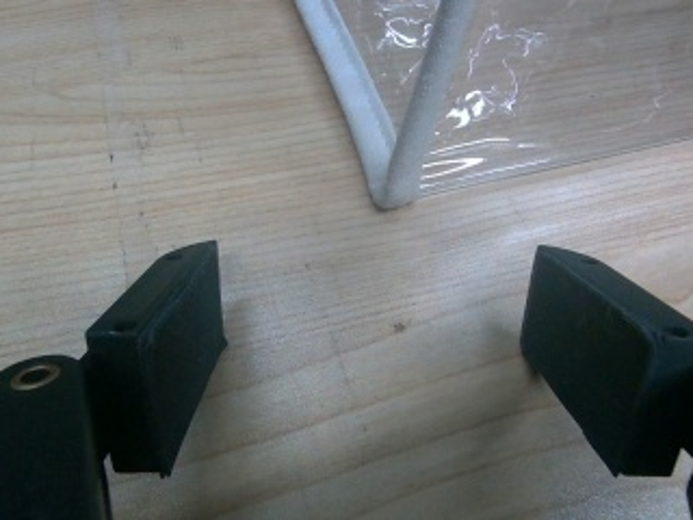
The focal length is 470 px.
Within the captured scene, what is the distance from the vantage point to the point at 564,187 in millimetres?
129

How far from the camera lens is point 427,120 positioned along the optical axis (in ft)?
0.36

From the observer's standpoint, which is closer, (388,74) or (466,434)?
(466,434)

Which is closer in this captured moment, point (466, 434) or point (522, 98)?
point (466, 434)

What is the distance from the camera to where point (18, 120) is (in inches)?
5.25

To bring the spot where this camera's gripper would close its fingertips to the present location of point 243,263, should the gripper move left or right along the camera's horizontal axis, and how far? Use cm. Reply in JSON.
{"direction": "left", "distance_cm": 3.1}

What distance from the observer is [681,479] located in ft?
0.28

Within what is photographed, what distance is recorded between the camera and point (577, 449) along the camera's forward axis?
98 mm

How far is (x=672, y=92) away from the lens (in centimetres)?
14.8

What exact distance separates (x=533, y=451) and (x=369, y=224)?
63 mm

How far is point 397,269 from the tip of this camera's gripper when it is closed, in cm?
0.8

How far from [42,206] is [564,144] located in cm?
14.4

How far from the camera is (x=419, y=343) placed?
0.11 meters

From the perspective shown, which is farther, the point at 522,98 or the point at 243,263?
the point at 522,98

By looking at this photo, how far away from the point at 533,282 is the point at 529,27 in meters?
0.11

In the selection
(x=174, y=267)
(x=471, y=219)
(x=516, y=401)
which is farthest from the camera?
(x=471, y=219)

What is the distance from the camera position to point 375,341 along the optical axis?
4.21 inches

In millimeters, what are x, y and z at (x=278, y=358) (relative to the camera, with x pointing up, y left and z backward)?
(-22, 15, -104)

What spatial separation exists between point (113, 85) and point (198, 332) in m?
0.10

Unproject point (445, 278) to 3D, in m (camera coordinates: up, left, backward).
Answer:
(-0.004, -0.024, -0.115)

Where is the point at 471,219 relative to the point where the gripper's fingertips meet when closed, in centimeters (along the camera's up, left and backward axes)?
(1.8, -2.6, -0.9)

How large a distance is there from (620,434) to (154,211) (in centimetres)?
11.0

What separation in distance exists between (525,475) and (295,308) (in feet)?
0.19

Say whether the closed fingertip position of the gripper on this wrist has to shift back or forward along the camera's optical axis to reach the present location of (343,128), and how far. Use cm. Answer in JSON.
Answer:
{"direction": "forward", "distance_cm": 2.2}

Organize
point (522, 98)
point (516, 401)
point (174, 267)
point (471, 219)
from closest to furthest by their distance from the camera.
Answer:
point (174, 267) → point (516, 401) → point (471, 219) → point (522, 98)

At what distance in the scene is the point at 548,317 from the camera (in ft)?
0.28

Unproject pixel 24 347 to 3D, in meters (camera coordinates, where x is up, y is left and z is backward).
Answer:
(-0.020, 0.073, -0.103)
